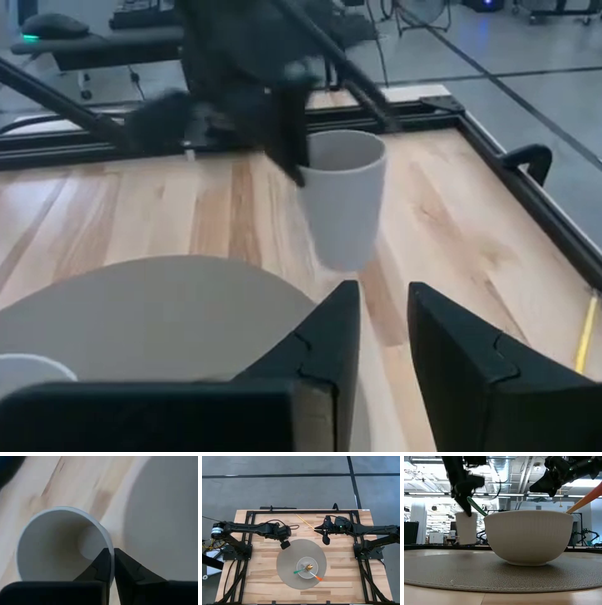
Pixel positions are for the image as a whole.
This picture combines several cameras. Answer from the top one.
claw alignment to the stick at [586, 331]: right by 200 millimetres, down by 156 millimetres
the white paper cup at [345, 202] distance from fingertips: 227 millimetres
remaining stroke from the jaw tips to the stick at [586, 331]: 207 millimetres
